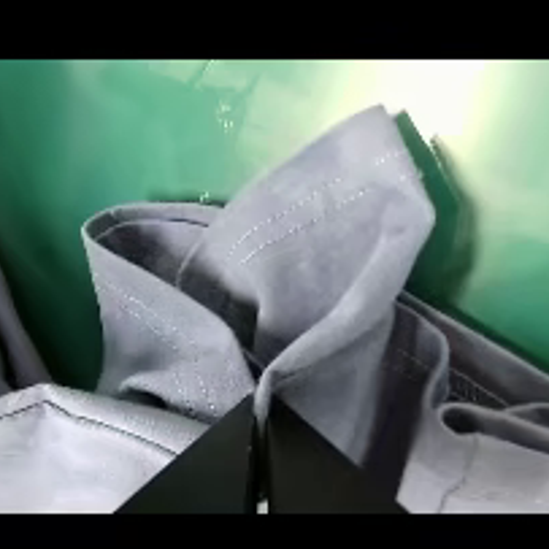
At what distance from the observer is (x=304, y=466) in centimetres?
12.2

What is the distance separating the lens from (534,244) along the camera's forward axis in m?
0.179

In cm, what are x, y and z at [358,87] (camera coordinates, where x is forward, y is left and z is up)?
(19.3, -2.5, 5.6)

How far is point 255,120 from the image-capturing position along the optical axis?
0.212m

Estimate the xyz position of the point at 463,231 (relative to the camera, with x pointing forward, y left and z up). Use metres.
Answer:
(0.188, -0.055, 0.012)

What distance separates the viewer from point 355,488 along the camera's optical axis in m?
0.112

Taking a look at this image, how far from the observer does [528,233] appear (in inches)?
7.06

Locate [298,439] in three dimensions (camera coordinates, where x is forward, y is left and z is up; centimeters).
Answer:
(13.3, -0.5, -3.6)

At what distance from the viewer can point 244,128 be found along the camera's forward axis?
0.215 metres

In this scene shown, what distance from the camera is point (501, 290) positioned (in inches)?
7.34

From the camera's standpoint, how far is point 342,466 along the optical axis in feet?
0.392

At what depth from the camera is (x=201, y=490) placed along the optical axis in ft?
0.351
